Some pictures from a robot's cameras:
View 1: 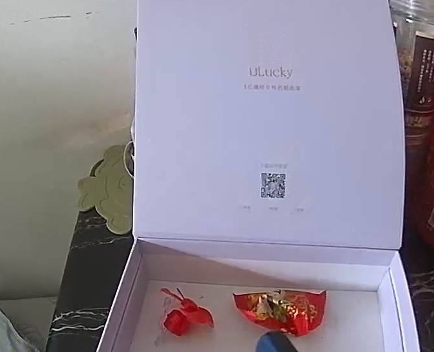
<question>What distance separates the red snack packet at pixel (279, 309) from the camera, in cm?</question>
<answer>Around 29.8 cm</answer>
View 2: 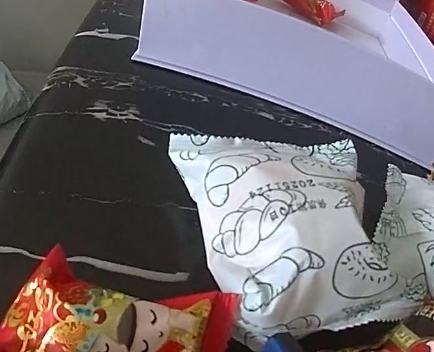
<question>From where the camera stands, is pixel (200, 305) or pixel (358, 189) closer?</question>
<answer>Pixel (200, 305)</answer>
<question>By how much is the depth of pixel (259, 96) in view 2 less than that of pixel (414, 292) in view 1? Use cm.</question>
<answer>7.9 cm</answer>
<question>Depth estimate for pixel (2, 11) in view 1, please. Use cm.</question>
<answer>Around 39.7 cm</answer>
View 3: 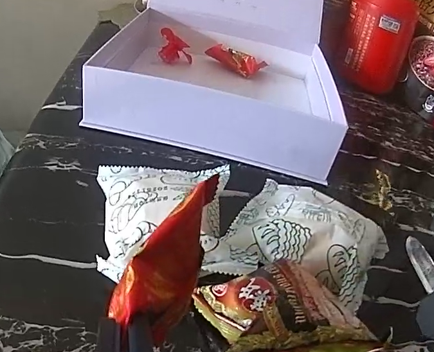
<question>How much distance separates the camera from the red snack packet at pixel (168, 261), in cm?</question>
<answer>Around 13.4 cm</answer>
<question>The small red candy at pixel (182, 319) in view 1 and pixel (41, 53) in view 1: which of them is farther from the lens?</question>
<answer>Pixel (41, 53) in view 1</answer>
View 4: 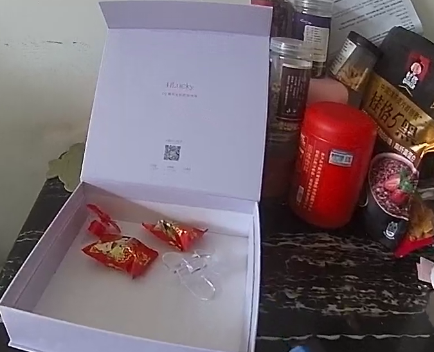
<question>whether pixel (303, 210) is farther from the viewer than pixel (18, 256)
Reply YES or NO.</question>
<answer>YES</answer>
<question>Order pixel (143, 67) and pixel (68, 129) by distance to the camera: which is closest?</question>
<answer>Pixel (143, 67)</answer>
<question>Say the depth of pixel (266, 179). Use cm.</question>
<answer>Around 55.8 cm</answer>
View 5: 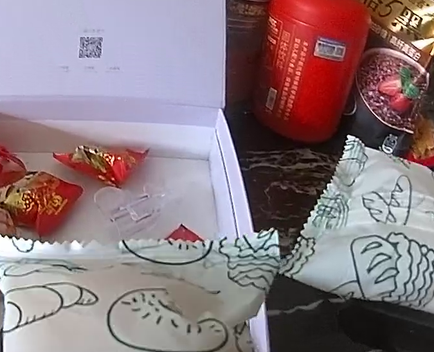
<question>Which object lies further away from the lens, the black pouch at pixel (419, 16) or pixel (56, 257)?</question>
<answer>The black pouch at pixel (419, 16)</answer>
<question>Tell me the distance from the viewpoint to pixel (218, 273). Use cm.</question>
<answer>Around 10.8 cm</answer>
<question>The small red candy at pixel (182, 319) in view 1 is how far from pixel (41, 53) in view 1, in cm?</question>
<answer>Around 35.5 cm</answer>
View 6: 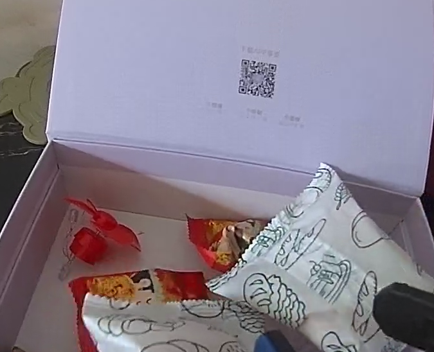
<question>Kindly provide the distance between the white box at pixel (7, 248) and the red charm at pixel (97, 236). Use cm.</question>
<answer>Around 5.7 cm</answer>
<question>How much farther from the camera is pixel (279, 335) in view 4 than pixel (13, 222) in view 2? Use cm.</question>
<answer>23.0 cm</answer>
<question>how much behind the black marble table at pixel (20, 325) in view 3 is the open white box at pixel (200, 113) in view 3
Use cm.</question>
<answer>Around 13.7 cm</answer>
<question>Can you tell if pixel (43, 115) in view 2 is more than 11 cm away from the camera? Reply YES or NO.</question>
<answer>YES</answer>
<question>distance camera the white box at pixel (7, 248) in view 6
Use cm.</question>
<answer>Around 16.5 cm</answer>
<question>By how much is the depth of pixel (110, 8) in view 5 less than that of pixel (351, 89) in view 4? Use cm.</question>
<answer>27.5 cm</answer>
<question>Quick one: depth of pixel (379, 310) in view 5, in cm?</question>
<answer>Around 11.6 cm</answer>
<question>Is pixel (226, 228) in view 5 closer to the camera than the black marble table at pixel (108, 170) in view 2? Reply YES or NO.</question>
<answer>NO</answer>
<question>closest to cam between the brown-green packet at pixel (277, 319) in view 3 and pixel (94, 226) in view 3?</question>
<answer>The brown-green packet at pixel (277, 319) in view 3</answer>
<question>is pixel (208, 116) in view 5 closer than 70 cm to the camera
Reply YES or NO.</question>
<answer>YES</answer>
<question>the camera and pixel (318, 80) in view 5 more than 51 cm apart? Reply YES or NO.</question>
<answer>NO</answer>
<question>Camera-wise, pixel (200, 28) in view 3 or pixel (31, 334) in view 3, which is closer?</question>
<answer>Pixel (31, 334) in view 3</answer>
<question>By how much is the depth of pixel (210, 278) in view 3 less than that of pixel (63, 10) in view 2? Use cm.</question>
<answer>44.4 cm</answer>
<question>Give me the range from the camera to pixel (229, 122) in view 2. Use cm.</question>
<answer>Around 22.8 cm</answer>
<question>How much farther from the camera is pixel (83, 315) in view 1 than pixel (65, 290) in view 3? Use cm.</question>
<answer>11.6 cm</answer>
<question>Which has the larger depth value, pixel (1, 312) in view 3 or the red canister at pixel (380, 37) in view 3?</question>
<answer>The red canister at pixel (380, 37) in view 3</answer>
